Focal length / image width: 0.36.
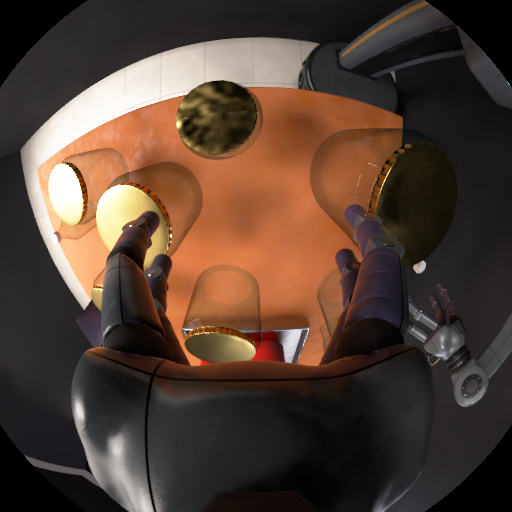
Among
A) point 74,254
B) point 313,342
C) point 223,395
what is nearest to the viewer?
point 223,395

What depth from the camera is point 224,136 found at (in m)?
0.254

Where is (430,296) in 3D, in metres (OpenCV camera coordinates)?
(0.487, 0.113, 0.343)

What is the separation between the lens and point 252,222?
0.493 metres

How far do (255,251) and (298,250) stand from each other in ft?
0.425

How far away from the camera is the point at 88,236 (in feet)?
1.605

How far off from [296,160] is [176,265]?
0.476m

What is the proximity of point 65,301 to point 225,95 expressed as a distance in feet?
10.445

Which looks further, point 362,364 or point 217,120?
point 217,120

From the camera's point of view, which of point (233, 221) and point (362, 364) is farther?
point (233, 221)

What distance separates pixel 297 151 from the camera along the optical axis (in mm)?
388

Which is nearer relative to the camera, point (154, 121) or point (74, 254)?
point (154, 121)

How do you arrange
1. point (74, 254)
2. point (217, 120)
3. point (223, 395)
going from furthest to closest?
point (74, 254) > point (217, 120) > point (223, 395)

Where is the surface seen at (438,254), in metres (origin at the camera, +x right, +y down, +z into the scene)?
(1.068, -0.009, 0.704)

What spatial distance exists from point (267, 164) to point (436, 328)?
1.738ft

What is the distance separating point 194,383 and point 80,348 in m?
3.497

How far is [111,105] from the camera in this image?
2.324 ft

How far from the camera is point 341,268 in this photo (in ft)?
0.484

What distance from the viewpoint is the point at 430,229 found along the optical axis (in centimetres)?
21.8

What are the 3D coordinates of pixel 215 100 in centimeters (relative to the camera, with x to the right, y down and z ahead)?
(-6.5, -25.0, 21.8)

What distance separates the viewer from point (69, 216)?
0.265 metres

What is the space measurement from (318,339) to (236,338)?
2.087 feet

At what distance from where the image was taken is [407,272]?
994 mm
